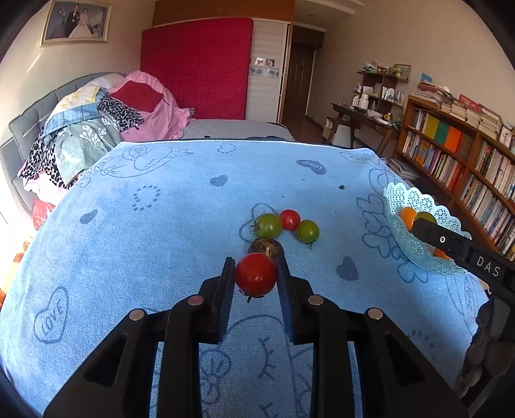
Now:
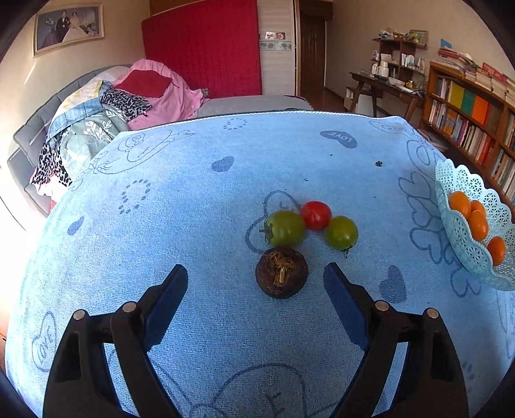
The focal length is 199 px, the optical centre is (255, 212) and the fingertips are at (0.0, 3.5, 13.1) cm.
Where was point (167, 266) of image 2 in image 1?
[180, 249]
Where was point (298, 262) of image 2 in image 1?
[277, 246]
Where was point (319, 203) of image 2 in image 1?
[292, 211]
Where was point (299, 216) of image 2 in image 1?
[278, 218]
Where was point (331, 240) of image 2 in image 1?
[300, 236]
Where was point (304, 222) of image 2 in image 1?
[282, 223]
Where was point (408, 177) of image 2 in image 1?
[366, 198]
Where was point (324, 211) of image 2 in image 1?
[295, 216]
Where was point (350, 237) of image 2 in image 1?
[313, 234]
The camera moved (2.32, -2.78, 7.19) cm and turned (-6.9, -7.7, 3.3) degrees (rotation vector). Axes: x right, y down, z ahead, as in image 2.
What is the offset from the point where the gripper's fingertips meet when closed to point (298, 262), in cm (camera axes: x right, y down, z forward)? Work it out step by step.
Match in image 1: (277, 246)
Lens distortion: small
Corrected for the turn = (277, 246) rotated by (6.9, 7.7, -3.3) degrees = (305, 220)
Parallax in y = 220 - 262 = -42 px
Pixels from centre = 220 - 212 = 8 px
Depth = (focal length × move down - pixels from centre × move ahead) / parallax = (199 × (-2.78) - 8 × 7.19) / (-42) = (-553.22 - 57.52) / (-42) = -610.74 / (-42) = 14.5 cm
Right of the camera ≈ 3.2 cm
Down from the camera ≈ 3.8 cm
From the fingertips = (right, down, depth) - fingertips = (3.2, 3.8, 14.5) - (0.0, 3.5, 13.1) = (3.2, 0.3, 1.4) cm
Between the fingers? maybe
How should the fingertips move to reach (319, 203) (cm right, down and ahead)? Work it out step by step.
Match in image 1: (292, 211)
Lens distortion: small
Corrected for the turn = (292, 211) rotated by (6.9, 7.7, -3.3) degrees = (320, 183)
Parallax in y = 183 - 203 = -20 px
Pixels from centre = 183 - 212 = -29 px
Depth = (focal length × move down - pixels from centre × move ahead) / parallax = (199 × (-2.78) - (-29) × 7.19) / (-20) = (-553.22 - (-208.51)) / (-20) = -344.71 / (-20) = 17.2 cm
Right of the camera ≈ 5.7 cm
Down from the camera ≈ -0.8 cm
From the fingertips = (right, down, depth) - fingertips = (5.7, -0.8, 17.2) - (0.0, 3.5, 13.1) = (5.7, -4.3, 4.1) cm
Between the fingers? no
